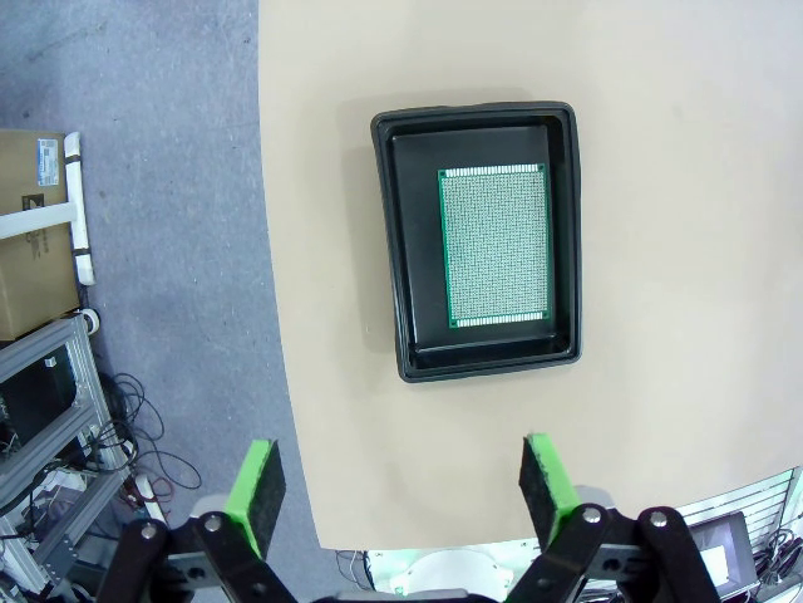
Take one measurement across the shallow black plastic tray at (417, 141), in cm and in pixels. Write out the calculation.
True span ≈ 13.3 cm
Edges: (389, 248), (579, 226)
Apparent span = √((579 − 389)² + (248 − 226)²) = 191 px
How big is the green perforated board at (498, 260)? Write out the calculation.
True span ≈ 11.9 cm
Edges: (492, 165), (502, 322)
Apparent span = √((502 − 492)² + (322 − 165)²) = 157 px
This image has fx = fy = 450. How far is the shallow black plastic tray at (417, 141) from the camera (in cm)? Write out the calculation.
Depth = focal length × true span / apparent span = 450 × 13.3 / 191 = 31.3 cm
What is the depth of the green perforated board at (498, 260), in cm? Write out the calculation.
Depth = focal length × true span / apparent span = 450 × 11.9 / 157 = 34.1 cm
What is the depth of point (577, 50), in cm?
28.7
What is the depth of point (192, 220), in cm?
117.4
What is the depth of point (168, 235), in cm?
118.6
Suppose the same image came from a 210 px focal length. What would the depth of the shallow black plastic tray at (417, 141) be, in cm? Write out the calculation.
Depth = focal length × true span / apparent span = 210 × 13.3 / 191 = 14.6 cm
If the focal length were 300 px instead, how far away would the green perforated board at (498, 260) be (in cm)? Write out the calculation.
Depth = focal length × true span / apparent span = 300 × 11.9 / 157 = 22.7 cm
